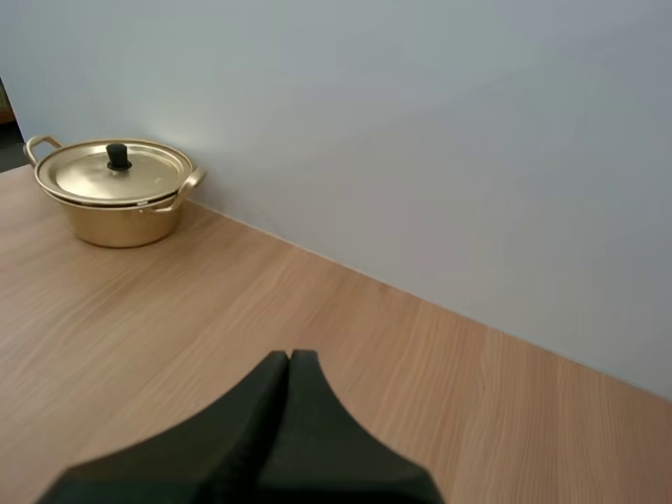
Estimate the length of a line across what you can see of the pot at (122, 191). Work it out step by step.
Real size ≈ 12.6 cm
Edges: (111, 246), (115, 140)
Apparent size = √((115 − 111)² + (246 − 140)²) = 106 px
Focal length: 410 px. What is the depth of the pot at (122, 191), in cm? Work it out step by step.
Depth = focal length × real size / apparent size = 410 × 12.6 / 106 = 48.7 cm
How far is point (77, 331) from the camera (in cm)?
38.6
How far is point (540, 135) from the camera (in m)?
0.360
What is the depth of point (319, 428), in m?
0.073
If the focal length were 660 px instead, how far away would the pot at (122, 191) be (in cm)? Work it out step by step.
Depth = focal length × real size / apparent size = 660 × 12.6 / 106 = 78.5 cm
